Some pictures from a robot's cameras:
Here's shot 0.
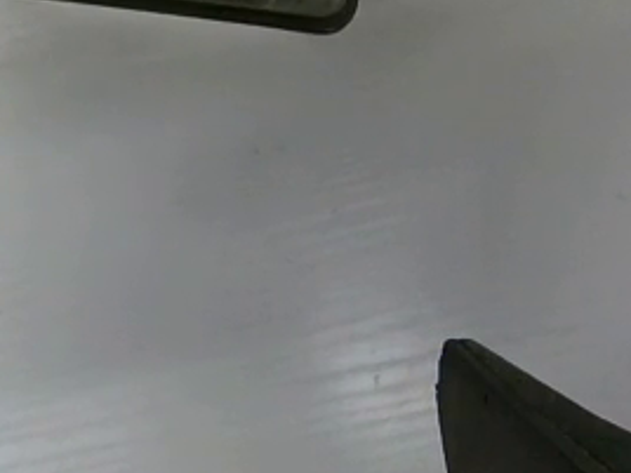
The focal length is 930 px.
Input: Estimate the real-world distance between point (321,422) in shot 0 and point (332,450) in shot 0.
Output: 1.0 centimetres
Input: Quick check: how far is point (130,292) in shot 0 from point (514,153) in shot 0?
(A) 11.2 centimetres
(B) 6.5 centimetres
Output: (A)
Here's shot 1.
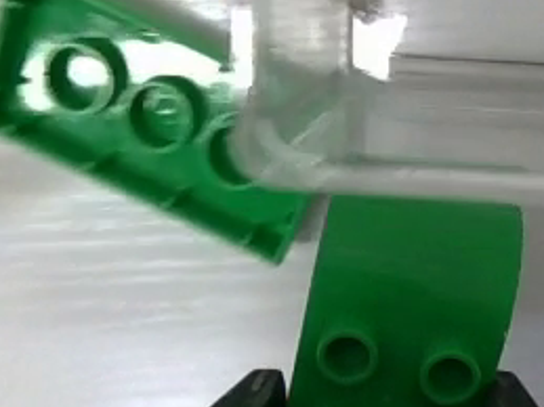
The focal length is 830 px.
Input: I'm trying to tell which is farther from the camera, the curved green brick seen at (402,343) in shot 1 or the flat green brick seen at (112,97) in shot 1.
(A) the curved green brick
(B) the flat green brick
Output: (B)
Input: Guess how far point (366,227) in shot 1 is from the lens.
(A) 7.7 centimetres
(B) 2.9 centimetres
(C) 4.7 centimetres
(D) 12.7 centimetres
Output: (D)
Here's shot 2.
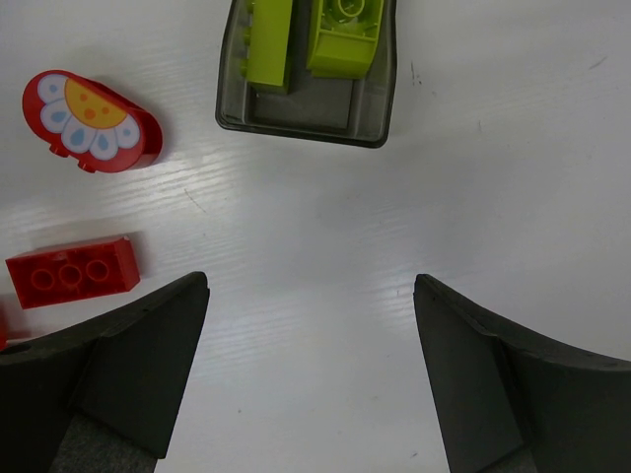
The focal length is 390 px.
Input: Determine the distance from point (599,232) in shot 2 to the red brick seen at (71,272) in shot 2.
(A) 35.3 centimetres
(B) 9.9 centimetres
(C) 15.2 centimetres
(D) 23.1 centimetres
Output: (A)
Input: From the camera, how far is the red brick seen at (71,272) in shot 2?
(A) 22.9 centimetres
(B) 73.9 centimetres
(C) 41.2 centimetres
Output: (A)
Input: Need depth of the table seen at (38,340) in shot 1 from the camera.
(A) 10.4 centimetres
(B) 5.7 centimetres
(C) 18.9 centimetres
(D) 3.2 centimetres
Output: (C)
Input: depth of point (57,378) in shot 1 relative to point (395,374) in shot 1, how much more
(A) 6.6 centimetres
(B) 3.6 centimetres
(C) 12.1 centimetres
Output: (A)
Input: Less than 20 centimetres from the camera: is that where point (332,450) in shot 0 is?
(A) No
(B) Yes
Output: (A)
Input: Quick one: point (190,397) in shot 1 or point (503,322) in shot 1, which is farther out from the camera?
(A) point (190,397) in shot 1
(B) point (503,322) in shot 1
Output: (A)
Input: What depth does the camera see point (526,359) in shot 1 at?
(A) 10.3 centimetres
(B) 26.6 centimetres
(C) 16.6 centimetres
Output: (C)
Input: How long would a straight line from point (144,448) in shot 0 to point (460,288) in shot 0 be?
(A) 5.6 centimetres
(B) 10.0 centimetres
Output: (B)
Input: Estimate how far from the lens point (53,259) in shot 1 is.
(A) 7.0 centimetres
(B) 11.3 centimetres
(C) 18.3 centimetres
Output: (C)
